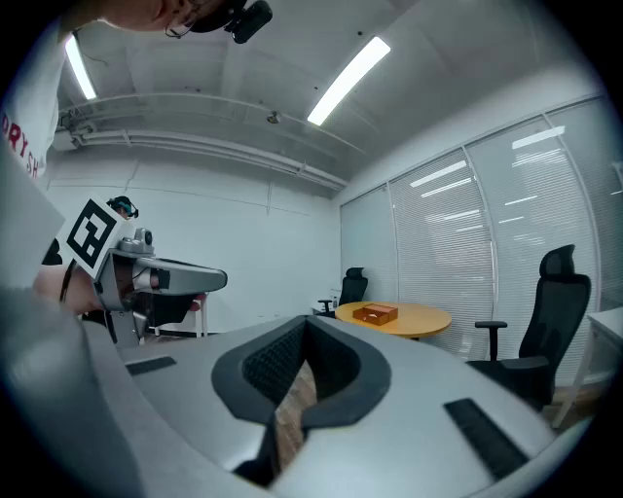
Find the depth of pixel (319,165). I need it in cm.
297.2 cm
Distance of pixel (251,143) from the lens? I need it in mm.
2305 mm
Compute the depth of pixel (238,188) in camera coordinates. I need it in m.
2.349 m
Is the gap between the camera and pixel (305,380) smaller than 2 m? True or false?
true
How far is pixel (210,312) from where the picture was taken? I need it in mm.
1877 mm
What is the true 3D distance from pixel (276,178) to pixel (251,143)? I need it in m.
0.824 m
